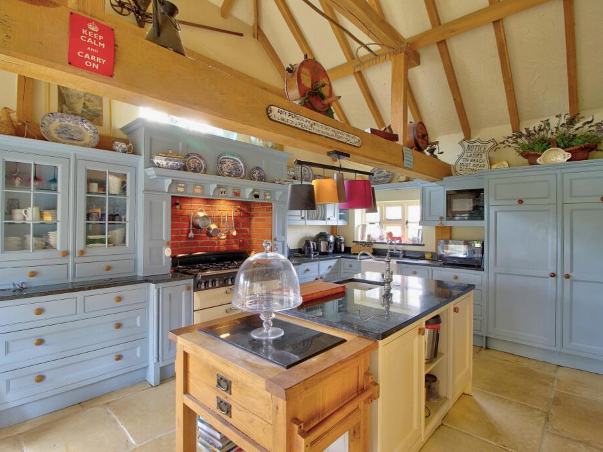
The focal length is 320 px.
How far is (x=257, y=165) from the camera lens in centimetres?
393

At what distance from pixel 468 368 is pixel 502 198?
2030mm

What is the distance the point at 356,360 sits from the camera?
1476 millimetres

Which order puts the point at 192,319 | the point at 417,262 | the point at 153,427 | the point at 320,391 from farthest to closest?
the point at 417,262
the point at 192,319
the point at 153,427
the point at 320,391

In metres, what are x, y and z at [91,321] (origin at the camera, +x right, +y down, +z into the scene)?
(-1.72, 0.78, 2.61)

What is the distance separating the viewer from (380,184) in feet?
17.2

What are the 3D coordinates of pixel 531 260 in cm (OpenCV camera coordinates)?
(256, 38, 351)

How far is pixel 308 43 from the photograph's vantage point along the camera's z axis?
4.61 m

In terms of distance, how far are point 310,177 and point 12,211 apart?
3551 millimetres

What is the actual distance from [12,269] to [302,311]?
2297 millimetres

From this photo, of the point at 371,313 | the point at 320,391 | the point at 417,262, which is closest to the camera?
the point at 320,391

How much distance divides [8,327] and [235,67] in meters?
3.89

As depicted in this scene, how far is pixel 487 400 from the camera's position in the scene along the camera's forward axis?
2676 millimetres

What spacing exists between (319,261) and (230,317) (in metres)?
3.13

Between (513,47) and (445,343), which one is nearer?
(445,343)

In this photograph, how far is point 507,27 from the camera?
3449mm

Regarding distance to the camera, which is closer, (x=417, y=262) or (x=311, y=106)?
(x=311, y=106)

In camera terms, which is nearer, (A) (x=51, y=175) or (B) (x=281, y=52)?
(A) (x=51, y=175)

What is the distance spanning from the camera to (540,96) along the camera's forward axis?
384cm

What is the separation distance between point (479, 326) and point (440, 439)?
6.69ft

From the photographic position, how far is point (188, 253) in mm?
3649

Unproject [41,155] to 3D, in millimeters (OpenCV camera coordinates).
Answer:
(-2091, -565, 2575)

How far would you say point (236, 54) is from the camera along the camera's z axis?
179 inches
